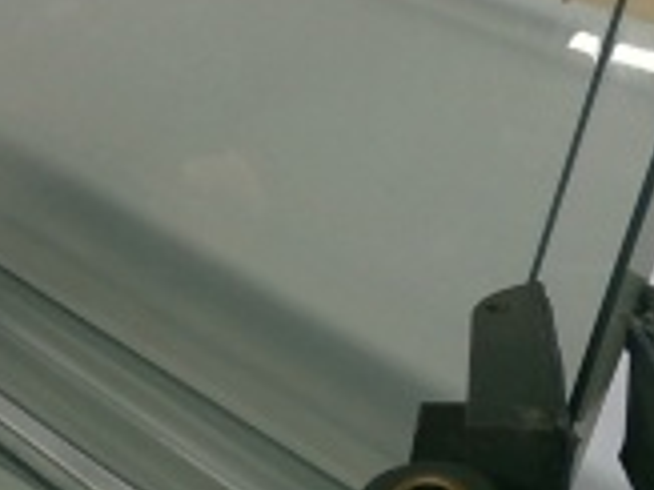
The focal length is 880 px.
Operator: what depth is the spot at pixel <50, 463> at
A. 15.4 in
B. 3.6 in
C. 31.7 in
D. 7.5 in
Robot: D. 7.5 in
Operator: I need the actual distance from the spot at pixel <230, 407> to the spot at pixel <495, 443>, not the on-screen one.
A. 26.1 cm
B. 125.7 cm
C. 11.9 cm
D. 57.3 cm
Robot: C. 11.9 cm
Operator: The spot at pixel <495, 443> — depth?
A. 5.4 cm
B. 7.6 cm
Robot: B. 7.6 cm
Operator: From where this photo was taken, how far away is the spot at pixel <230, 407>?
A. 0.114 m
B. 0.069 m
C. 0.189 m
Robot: C. 0.189 m
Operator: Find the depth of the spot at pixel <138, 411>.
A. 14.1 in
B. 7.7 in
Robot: B. 7.7 in
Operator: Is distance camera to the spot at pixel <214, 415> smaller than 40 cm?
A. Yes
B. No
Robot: A. Yes
